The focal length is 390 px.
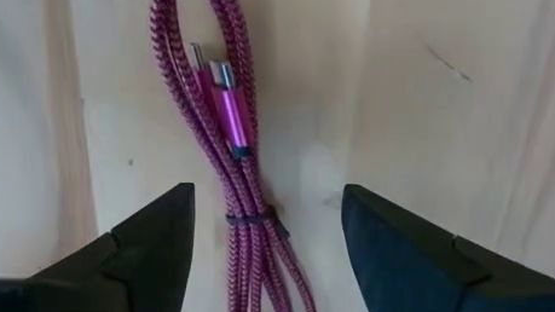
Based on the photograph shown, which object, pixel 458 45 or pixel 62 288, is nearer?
pixel 62 288

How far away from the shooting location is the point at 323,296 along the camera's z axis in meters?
0.15

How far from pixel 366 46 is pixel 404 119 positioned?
26mm

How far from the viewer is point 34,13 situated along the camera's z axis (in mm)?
102

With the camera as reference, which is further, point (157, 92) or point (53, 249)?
point (53, 249)

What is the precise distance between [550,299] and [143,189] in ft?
0.36

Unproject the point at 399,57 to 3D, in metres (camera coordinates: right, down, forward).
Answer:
(0.035, -0.028, 0.115)

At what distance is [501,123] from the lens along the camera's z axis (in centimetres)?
12.5

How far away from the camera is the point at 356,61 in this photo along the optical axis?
0.11m

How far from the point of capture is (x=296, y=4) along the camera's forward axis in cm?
10.7

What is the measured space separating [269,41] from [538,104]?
0.271 ft

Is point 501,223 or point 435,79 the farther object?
point 501,223

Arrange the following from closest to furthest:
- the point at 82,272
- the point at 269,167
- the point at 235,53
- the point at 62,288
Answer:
1. the point at 62,288
2. the point at 82,272
3. the point at 235,53
4. the point at 269,167

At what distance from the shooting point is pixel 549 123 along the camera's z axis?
4.97 inches

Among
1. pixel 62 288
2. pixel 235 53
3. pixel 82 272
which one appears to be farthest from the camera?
pixel 235 53

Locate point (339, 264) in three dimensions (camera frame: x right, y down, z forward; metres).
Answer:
(0.021, 0.038, 0.144)

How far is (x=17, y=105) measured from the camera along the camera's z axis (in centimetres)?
11.2

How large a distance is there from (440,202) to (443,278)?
74 mm

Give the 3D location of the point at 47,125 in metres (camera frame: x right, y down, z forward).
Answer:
(-0.072, -0.010, 0.115)

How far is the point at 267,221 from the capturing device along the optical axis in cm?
12.8

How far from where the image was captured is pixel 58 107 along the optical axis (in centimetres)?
11.3

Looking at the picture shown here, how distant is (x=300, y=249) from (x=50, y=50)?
0.10 m
